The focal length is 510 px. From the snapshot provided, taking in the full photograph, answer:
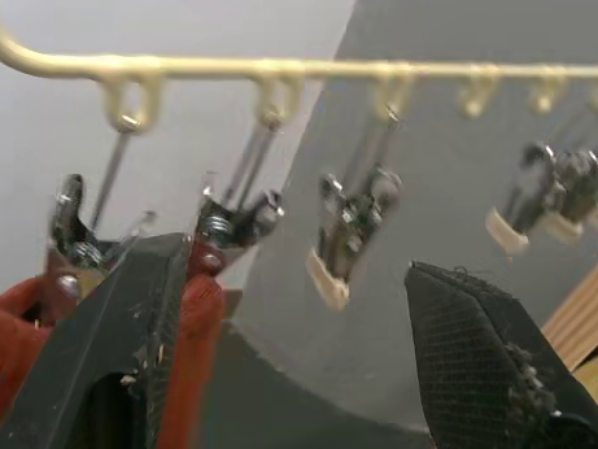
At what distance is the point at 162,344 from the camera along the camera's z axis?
68 mm

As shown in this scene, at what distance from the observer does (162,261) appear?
81 millimetres

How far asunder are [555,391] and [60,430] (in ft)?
0.197

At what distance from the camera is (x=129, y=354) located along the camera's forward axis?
0.206 feet

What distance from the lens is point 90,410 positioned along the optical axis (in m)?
0.059

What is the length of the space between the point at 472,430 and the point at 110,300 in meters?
0.056

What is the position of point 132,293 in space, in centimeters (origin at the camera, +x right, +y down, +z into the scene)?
(-2.4, 1.0, 7.2)

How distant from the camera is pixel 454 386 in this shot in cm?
8.1

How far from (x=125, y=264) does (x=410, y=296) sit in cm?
5.6

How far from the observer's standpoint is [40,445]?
5.2cm

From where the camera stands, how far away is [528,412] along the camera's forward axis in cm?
6.5

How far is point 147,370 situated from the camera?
0.062m

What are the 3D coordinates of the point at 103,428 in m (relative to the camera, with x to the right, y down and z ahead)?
(-0.025, 0.026, 0.063)

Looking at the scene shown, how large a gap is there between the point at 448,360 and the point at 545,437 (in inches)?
0.87

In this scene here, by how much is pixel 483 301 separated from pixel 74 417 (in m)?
0.061

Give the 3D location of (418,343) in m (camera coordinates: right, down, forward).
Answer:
(0.023, 0.023, 0.098)

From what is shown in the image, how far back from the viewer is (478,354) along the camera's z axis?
76 mm
